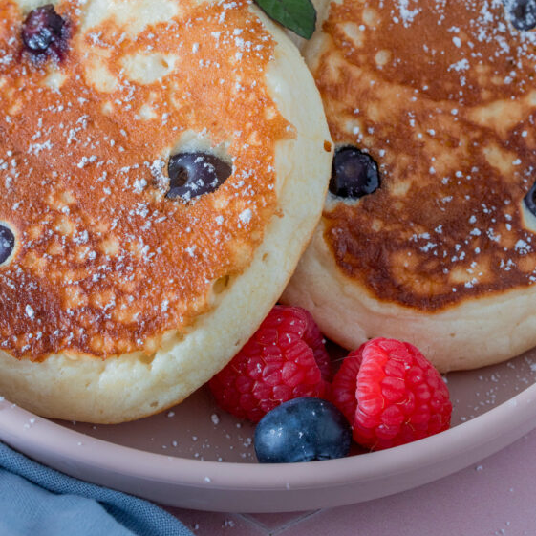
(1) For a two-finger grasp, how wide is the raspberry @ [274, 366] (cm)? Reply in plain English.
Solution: The raspberry @ [274, 366] measures 2.1 centimetres across.
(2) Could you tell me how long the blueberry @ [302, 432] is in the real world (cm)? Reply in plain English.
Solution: The longest side of the blueberry @ [302, 432] is approximately 1.6 centimetres.
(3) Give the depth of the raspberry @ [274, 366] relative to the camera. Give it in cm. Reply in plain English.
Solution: From the viewpoint of this photo, the raspberry @ [274, 366] is 25.8 centimetres away.
